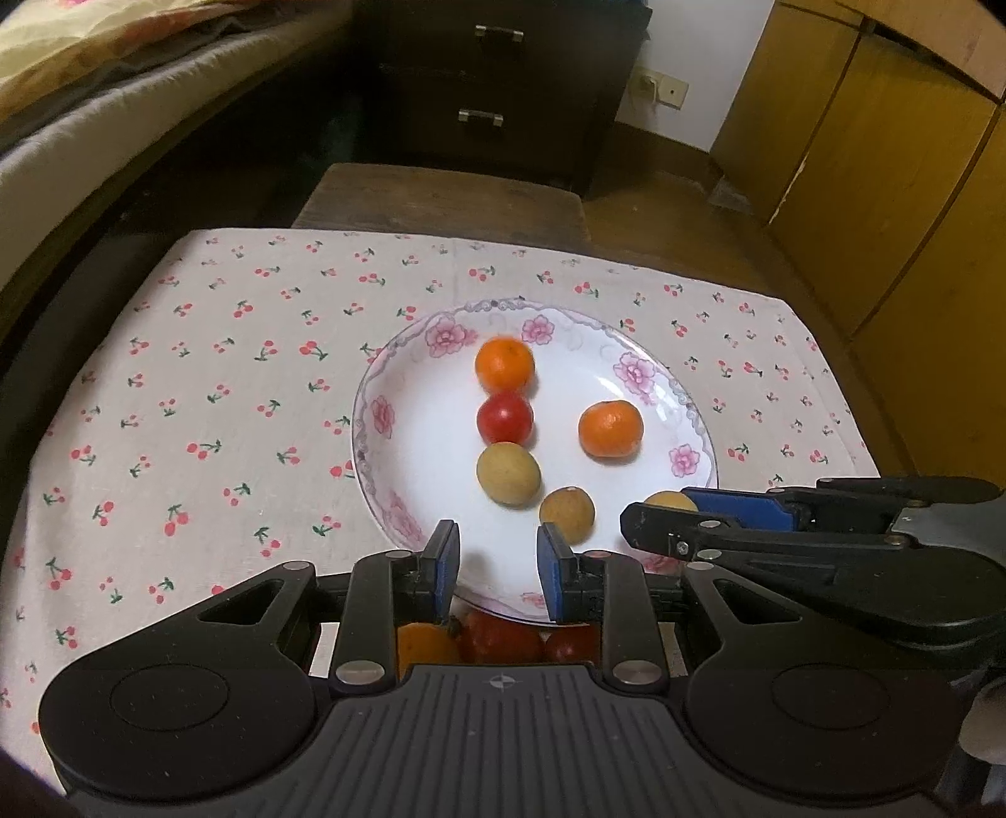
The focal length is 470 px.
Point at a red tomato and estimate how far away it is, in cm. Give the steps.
Position in the image: (505, 417)
Opposite edges: (476, 417), (534, 419)
Size in pixels = √((534 − 476)² + (419 − 417)²) = 58 px
True size ≈ 2.9 cm
Distance = focal length × true size ÷ size in pixels = 470 × 2.9 ÷ 58 = 23.5 cm
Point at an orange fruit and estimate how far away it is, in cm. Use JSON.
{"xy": [428, 642], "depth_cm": 16.2}
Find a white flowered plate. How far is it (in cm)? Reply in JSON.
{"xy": [403, 441], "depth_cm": 22.7}
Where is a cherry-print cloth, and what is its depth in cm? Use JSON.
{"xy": [221, 391], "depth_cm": 23.4}
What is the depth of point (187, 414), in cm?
21.9
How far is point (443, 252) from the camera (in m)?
0.340
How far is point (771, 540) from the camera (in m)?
0.118
